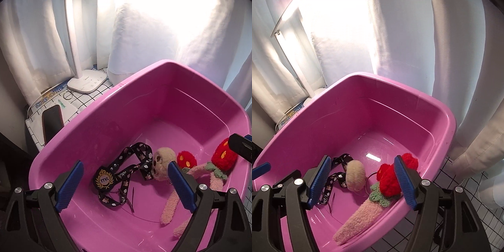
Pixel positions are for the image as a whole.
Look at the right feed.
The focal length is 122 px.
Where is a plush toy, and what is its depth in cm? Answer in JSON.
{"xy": [354, 175], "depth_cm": 25.2}
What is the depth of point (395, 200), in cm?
14.1
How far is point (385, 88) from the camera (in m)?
0.229
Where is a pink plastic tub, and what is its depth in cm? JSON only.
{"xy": [332, 123], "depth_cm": 29.4}
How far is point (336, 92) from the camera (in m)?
0.262
